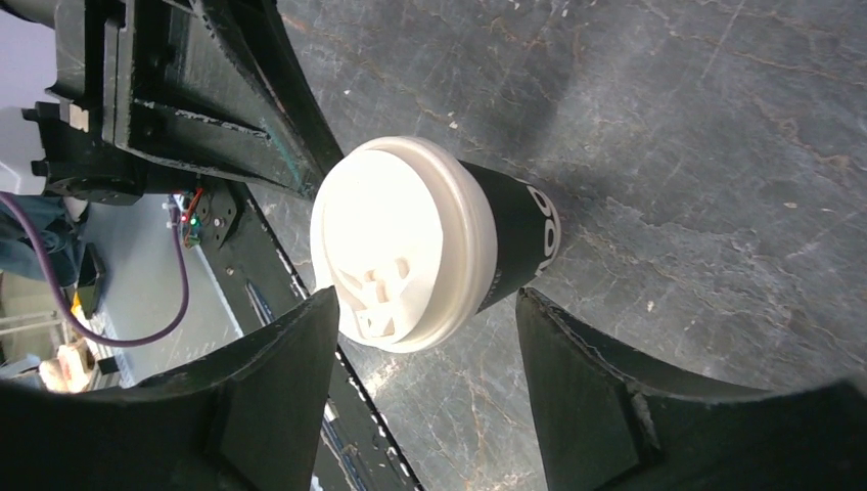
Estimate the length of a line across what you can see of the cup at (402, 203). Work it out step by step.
True span ≈ 7.9 cm
Edge pixels: (362, 145), (477, 311)
Span in pixels = √((477 - 362)² + (311 - 145)²) = 202 px
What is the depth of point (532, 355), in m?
0.124
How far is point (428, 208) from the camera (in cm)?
15.7
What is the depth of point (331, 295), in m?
0.136
